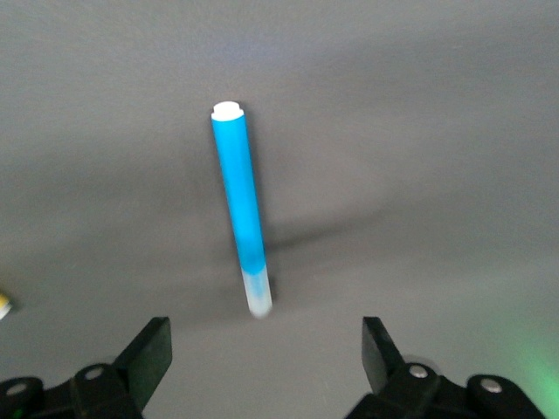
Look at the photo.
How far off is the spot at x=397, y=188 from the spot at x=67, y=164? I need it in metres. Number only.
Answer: 0.180
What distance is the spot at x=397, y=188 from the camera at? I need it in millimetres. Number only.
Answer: 196
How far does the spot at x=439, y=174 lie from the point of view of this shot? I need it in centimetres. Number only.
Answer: 19.4
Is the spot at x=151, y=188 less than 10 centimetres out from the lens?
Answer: Nope.
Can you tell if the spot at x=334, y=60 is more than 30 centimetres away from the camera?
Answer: Nope.
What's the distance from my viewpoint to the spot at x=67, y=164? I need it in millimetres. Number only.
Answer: 173
